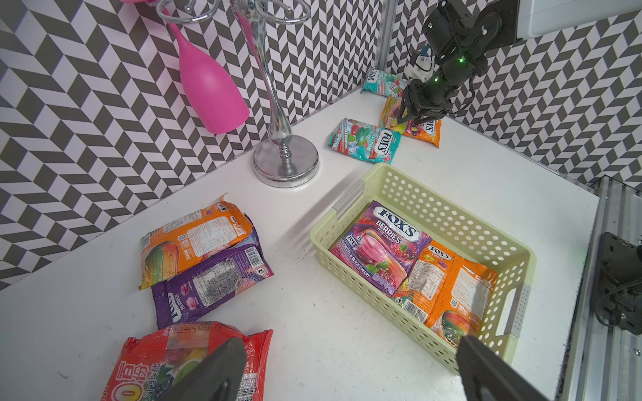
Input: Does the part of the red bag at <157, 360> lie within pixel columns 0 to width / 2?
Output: yes
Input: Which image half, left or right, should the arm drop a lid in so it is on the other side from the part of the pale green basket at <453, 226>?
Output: left
